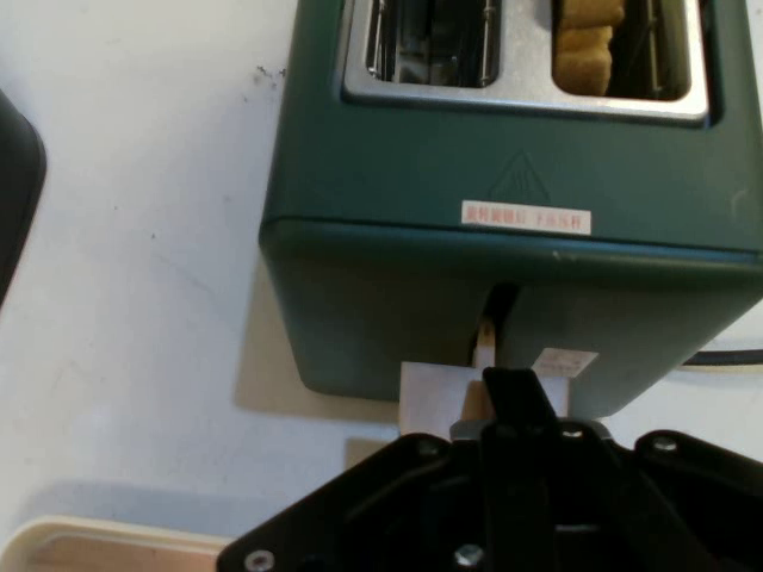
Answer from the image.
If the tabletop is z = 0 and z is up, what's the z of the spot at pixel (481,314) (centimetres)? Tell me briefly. It's 12.0 centimeters up.
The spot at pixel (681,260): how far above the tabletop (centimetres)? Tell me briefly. It's 15.2 centimeters up.
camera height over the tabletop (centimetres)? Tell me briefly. It's 30.4 centimeters up.
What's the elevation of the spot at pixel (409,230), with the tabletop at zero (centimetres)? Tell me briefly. Its height is 15.2 centimeters.
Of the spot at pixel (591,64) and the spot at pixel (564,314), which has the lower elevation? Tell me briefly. The spot at pixel (564,314) is lower.
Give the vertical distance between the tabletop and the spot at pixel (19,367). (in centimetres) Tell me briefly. Its height is 0.0 centimeters.
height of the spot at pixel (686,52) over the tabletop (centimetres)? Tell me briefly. It's 15.3 centimeters up.
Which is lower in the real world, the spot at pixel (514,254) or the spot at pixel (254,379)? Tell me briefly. The spot at pixel (254,379) is lower.
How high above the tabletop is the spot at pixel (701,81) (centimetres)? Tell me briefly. Its height is 15.4 centimeters.
